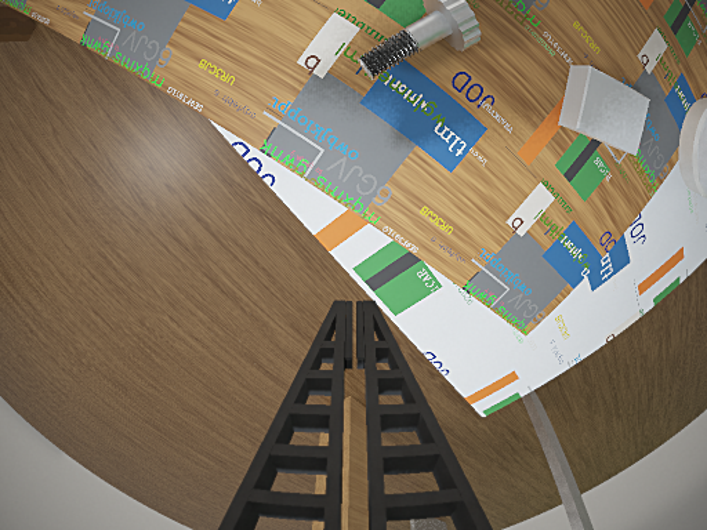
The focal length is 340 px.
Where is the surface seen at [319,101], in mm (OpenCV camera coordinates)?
(-20, -97, 187)

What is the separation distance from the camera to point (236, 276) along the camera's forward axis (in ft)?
4.288

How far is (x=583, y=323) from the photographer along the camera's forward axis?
26.7 cm

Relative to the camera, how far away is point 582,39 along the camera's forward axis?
0.514 feet

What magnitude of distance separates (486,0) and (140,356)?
6.483 feet

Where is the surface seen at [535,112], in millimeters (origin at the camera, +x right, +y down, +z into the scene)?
(117, -98, 185)

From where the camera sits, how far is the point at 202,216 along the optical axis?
1.184 m

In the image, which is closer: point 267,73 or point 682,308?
point 267,73

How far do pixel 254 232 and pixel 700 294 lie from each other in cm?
257.3

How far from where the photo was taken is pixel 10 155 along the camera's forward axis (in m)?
1.004

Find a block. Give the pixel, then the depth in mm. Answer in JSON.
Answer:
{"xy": [604, 109], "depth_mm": 158}

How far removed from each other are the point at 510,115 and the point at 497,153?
1.06 inches

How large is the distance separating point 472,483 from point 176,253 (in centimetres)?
259.0

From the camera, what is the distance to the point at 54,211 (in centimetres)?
115.6

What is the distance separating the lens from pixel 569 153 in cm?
19.6

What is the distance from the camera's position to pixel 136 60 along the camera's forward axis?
16.7cm

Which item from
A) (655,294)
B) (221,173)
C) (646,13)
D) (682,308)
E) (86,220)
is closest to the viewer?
(646,13)

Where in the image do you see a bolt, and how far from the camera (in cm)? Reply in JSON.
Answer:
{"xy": [424, 35], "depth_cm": 14.5}

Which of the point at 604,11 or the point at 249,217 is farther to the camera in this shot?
the point at 249,217
